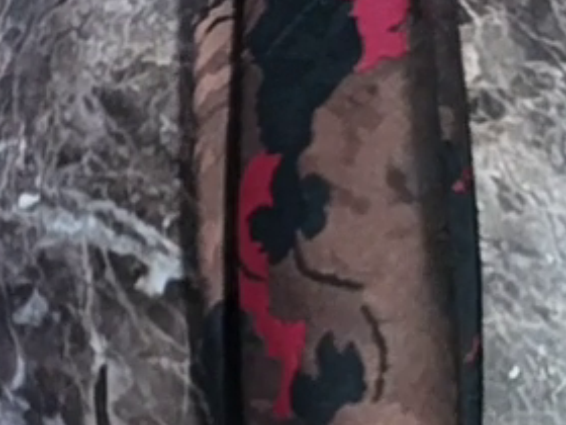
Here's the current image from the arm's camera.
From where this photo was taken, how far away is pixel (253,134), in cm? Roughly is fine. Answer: The depth of pixel (253,134) is 11cm.
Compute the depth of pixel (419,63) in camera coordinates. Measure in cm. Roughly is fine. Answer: The z-distance from the camera to pixel (419,63) is 11cm.
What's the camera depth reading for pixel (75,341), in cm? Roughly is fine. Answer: Measured from the camera, pixel (75,341) is 11cm away.
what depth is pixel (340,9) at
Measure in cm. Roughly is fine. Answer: By my estimate, pixel (340,9) is 12cm from the camera.
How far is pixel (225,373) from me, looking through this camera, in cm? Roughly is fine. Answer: Pixel (225,373) lies at roughly 11cm from the camera.
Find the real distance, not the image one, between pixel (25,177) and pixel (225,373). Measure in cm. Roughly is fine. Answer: The straight-line distance between pixel (25,177) and pixel (225,373) is 5cm.
